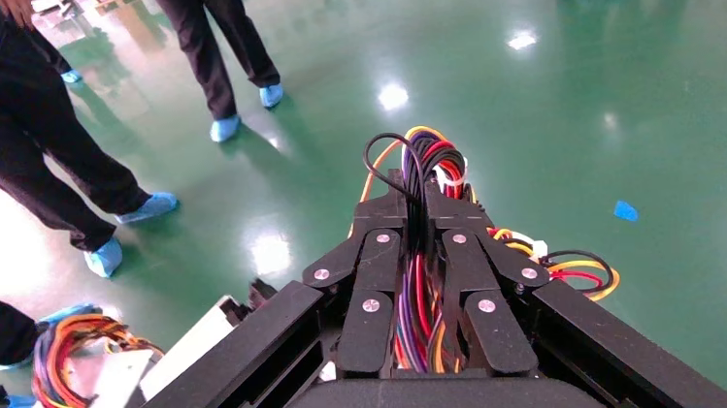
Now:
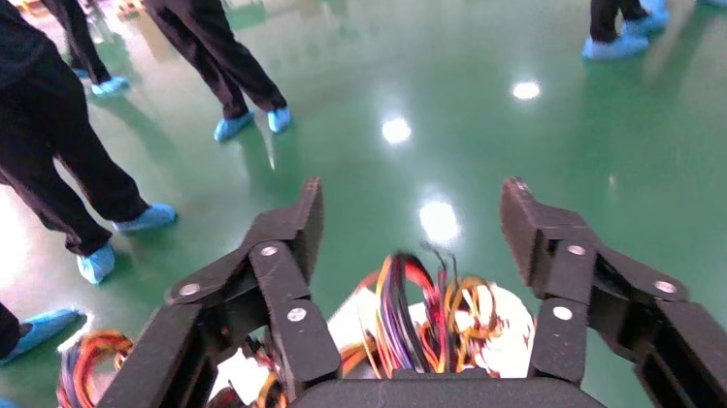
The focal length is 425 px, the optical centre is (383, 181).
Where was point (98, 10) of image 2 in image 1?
[75, 5]
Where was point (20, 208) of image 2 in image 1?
[22, 211]
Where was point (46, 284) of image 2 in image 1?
[58, 282]
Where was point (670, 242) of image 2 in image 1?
[683, 175]
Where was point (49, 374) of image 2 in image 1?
hidden
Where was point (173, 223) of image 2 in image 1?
[175, 210]
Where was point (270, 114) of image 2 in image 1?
[262, 90]
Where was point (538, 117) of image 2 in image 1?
[536, 64]
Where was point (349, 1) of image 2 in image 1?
out of view
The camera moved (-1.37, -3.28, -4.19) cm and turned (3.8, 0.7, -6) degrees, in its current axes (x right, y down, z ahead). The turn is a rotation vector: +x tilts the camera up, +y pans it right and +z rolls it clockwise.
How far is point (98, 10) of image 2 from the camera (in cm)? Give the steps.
Same point in image 1: (75, 5)
Lens distortion: small
Corrected for the turn = (75, 5) rotated by (-3.8, -0.7, 6) degrees = (94, 5)
Disparity in y = 5 - 10 = -5 px, too small to triangulate
Estimated depth ≈ 601.6 cm
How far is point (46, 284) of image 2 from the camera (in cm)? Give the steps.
Same point in image 1: (58, 282)
Lens distortion: small
Corrected for the turn = (58, 282) rotated by (-3.8, -0.7, 6) degrees = (34, 277)
Disparity in x = 34 - 46 = -12 px
Pixels from centre = 34 - 383 = -349 px
Depth = (focal length · move right - pixels from centre · move ahead) / disparity = (425 · (-1.37) - (-349) · (-4.19)) / (-12) = (-582.25 - 1462.31) / (-12) = -2044.56 / (-12) = 170.4 cm
